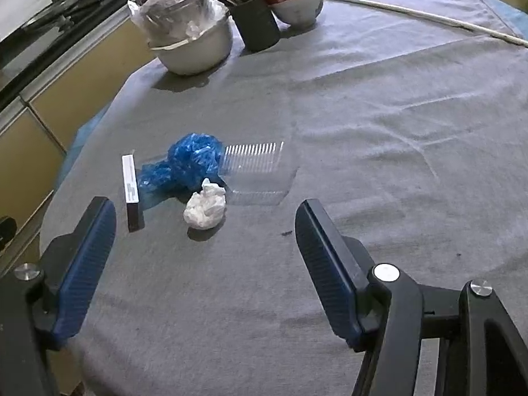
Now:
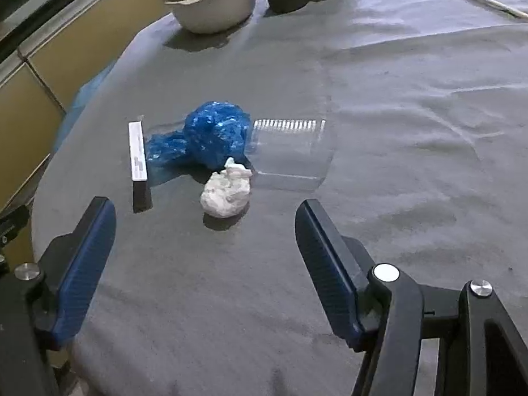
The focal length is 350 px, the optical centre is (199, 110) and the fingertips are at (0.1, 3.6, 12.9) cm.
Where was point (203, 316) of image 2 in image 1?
[189, 315]
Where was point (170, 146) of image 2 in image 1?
[158, 174]
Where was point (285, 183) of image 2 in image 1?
[255, 199]
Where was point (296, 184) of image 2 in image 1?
[265, 199]
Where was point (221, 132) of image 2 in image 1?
[198, 158]
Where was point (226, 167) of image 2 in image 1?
[203, 187]
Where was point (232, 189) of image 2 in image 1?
[208, 205]
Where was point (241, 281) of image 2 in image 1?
[219, 282]
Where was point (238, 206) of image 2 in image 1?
[215, 219]
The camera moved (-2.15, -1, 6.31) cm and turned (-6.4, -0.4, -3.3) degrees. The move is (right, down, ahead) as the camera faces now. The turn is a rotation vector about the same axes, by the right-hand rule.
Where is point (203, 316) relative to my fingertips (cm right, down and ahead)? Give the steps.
Same point in image 1: (189, 315)
Lens distortion: noticeable, but triangulation still works here
Without the rotation = (189, 315) rotated by (6.4, 0.4, 3.3) degrees = (182, 265)
Disparity in y = 265 - 316 = -51 px
Pixels from centre = 265 - 110 = 155 px
Depth = (focal length * move down - pixels from centre * move ahead) / disparity = (350 * (-1) - 155 * 6.31) / (-51) = (-350 - 978.05) / (-51) = -1328.05 / (-51) = 26.0 cm
Right of the camera: about 0.3 cm
Down from the camera: about 17.5 cm
Offset = (right, down, depth) - fingertips = (0.3, 17.5, 26.0) - (0.1, 3.6, 12.9) = (0.2, 13.9, 13.1) cm
Is that point where the fingertips would close? no
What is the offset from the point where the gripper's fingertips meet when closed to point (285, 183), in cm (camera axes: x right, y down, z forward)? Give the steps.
Same point in image 1: (255, 199)
Lens distortion: small
Without the rotation = (255, 199) rotated by (6.4, 0.4, 3.3) degrees = (252, 162)
Disparity in x = 252 - 285 = -33 px
Pixels from centre = 252 - 199 = 53 px
Depth = (focal length * move right - pixels from centre * move ahead) / disparity = (350 * (-2.15) - 53 * 6.31) / (-33) = (-752.5 - 334.43) / (-33) = -1086.93 / (-33) = 32.9 cm
Right of the camera: about 8.4 cm
Down from the camera: about 7.1 cm
Offset = (right, down, depth) - fingertips = (8.4, 7.1, 32.9) - (0.1, 3.6, 12.9) = (8.3, 3.5, 20.0) cm
Is that point where the fingertips would close? no
